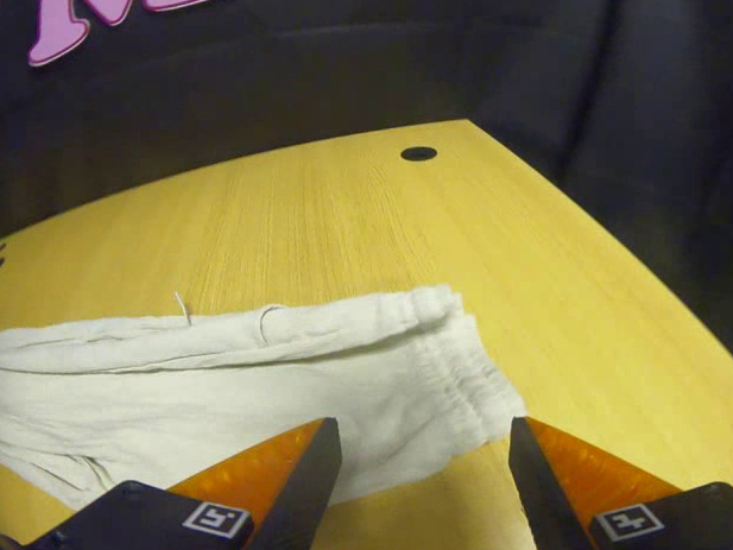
- I want the depth gap: how far behind the gathered waist at column 449, row 360 is the point at column 549, row 183? Round it. If something is missing from the image, reply 'absent'.
- around 0.21 m
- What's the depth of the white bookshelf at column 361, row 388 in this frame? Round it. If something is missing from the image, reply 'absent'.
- absent
